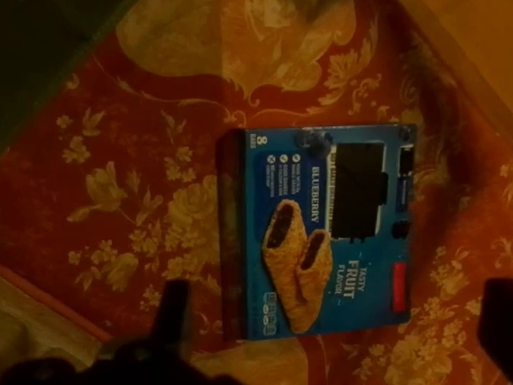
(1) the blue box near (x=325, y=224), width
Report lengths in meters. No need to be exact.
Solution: 0.17 meters
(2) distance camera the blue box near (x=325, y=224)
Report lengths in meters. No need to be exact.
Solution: 0.52 meters
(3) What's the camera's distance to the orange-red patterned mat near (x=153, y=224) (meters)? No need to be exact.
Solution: 0.52 meters
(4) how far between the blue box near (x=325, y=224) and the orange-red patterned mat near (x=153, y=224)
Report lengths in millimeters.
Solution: 166 millimeters
